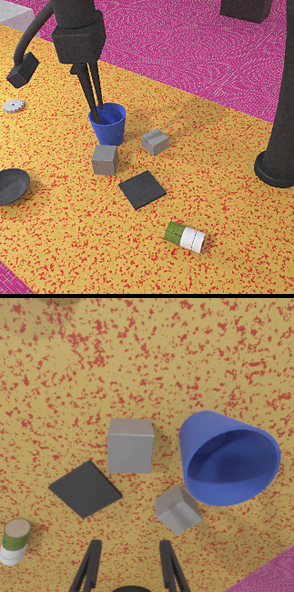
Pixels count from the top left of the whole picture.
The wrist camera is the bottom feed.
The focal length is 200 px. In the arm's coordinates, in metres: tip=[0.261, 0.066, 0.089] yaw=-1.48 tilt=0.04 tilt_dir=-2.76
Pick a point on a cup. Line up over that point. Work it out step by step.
Cup: at (226, 459)
Spot straight below the gripper: (130, 458)
Error right in the image ≈ 0.106 m
Error up in the image ≈ -0.012 m
Image right, in the arm's axes = (cos(yaw), sin(yaw)) = (cos(-1.48), sin(-1.48)) = (0.091, -0.996)
Image up, in the arm's axes = (-sin(yaw), cos(yaw)) = (0.996, 0.091)
Move = error right × image right + error up × image up = 0.106 × (0.091, -0.996) + (-0.012) × (0.996, 0.091) = (-0.002, -0.107) m
Target = tip + move = (0.261, 0.066) + (-0.002, -0.107) = (0.259, -0.041) m
Distance to move = √((-0.002)² + (-0.107)²) = 0.107 m
Lined up before moving (within 0.02 m)? 0.107 ≥ 0.02, so no
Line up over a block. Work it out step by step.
Block: at (130, 446)
Spot straight below the gripper: (130, 458)
Error right in the image ≈ 0.000 m
Error up in the image ≈ 0.014 m
Image right, in the arm's axes = (cos(yaw), sin(yaw)) = (cos(-1.48), sin(-1.48)) = (0.091, -0.996)
Image up, in the arm's axes = (-sin(yaw), cos(yaw)) = (0.996, 0.091)
Move = error right × image right + error up × image up = 0.000 × (0.091, -0.996) + 0.014 × (0.996, 0.091) = (0.014, 0.001) m
Target = tip + move = (0.261, 0.066) + (0.014, 0.001) = (0.275, 0.067) m
Distance to move = √(0.014² + 0.001²) = 0.014 m
Lined up before moving (within 0.02 m)? 0.014 < 0.02, so yes
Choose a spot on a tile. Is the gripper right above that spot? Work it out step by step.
Tile: at (86, 490)
Spot straight below the gripper: (130, 458)
Error right in the image ≈ -0.057 m
Error up in the image ≈ -0.071 m
Image right, in the arm's axes = (cos(yaw), sin(yaw)) = (cos(-1.48), sin(-1.48)) = (0.091, -0.996)
Image up, in the arm's axes = (-sin(yaw), cos(yaw)) = (0.996, 0.091)
Move = error right × image right + error up × image up = -0.057 × (0.091, -0.996) + (-0.071) × (0.996, 0.091) = (-0.076, 0.050) m
Target = tip + move = (0.261, 0.066) + (-0.076, 0.050) = (0.185, 0.116) m
Distance to move = √((-0.076)² + 0.050²) = 0.091 m
Lined up (within 0.02 m)? 0.091 ≥ 0.02, so no
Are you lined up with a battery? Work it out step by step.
Battery: at (15, 540)
Spot straight below the gripper: (130, 458)
Error right in the image ≈ -0.150 m
Error up in the image ≈ -0.134 m
Image right, in the arm's axes = (cos(yaw), sin(yaw)) = (cos(-1.48), sin(-1.48)) = (0.091, -0.996)
Image up, in the arm's axes = (-sin(yaw), cos(yaw)) = (0.996, 0.091)
Move = error right × image right + error up × image up = -0.150 × (0.091, -0.996) + (-0.134) × (0.996, 0.091) = (-0.147, 0.137) m
Target = tip + move = (0.261, 0.066) + (-0.147, 0.137) = (0.114, 0.203) m
Distance to move = √((-0.147)² + 0.137²) = 0.201 m
Lined up (within 0.02 m)? 0.201 ≥ 0.02, so no
